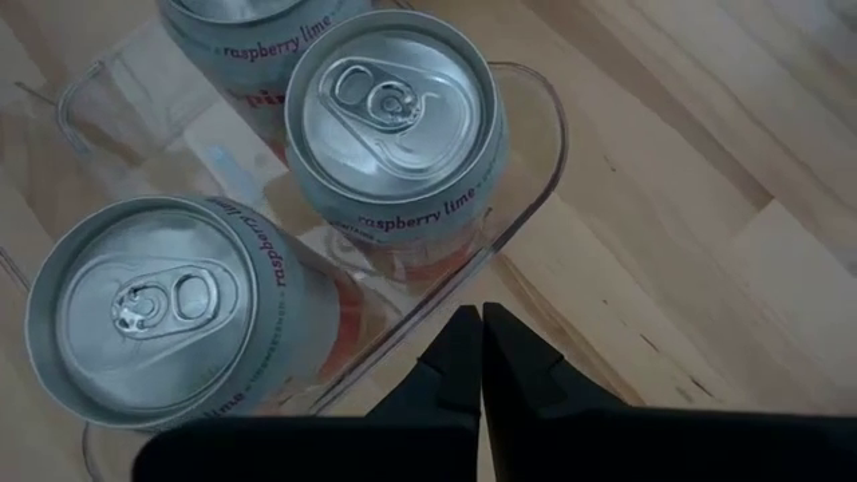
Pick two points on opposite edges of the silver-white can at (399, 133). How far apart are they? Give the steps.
True size ≈ 5.8 cm
Edge pixels: (334, 226), (467, 39)
Apparent size = √((467 - 334)² + (226 - 39)²) = 229 px
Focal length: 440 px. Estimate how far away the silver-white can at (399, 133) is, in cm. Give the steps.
Depth = focal length · true size / apparent size = 440 · 5.8 / 229 = 11.1 cm
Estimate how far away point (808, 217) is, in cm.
22.9
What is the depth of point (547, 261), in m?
0.227
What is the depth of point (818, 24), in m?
0.252
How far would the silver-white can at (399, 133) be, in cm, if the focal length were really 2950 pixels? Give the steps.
Depth = focal length · true size / apparent size = 2950 · 5.8 / 229 = 74.7 cm
